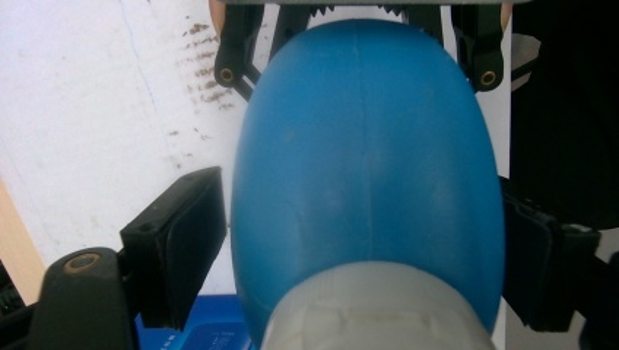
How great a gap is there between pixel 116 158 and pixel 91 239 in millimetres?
109

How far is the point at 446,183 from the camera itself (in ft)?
0.196

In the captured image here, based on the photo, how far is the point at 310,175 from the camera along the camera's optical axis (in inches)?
2.35

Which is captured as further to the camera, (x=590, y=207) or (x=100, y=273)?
(x=590, y=207)

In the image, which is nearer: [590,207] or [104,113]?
[104,113]

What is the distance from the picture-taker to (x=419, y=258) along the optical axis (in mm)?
58

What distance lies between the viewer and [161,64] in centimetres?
27.5

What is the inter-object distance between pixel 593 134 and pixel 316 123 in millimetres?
414

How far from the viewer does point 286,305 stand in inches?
2.02

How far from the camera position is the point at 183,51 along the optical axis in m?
0.268

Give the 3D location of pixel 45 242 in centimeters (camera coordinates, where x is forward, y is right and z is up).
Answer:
(35.9, -30.1, -7.7)

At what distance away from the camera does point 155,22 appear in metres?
0.264

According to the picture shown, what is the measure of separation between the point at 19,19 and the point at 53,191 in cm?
16.6

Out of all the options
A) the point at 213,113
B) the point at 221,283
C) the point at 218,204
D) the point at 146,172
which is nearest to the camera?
the point at 218,204

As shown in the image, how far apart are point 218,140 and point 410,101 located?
252 millimetres

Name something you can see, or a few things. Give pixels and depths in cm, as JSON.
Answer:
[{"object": "white cap", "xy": [373, 309], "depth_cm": 4.6}]

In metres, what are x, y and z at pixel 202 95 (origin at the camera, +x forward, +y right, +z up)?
(0.279, -0.095, 0.070)

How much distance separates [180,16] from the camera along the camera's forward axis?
0.851 feet
